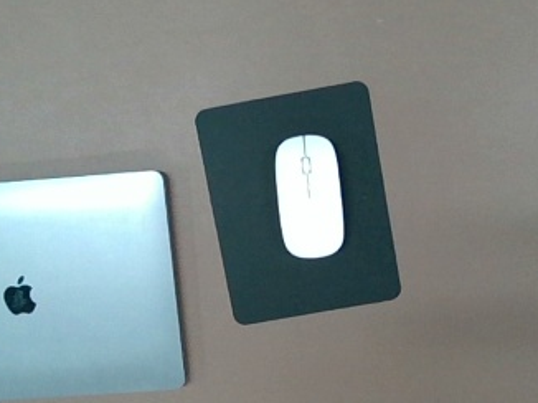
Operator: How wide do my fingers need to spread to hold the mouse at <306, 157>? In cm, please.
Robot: about 5.9 centimetres
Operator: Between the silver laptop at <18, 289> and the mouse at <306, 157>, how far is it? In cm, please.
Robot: about 30.4 centimetres
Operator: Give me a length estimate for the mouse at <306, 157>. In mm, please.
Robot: about 114 millimetres
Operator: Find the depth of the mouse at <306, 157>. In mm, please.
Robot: about 583 millimetres
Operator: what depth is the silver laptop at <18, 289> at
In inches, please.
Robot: about 24.1 inches
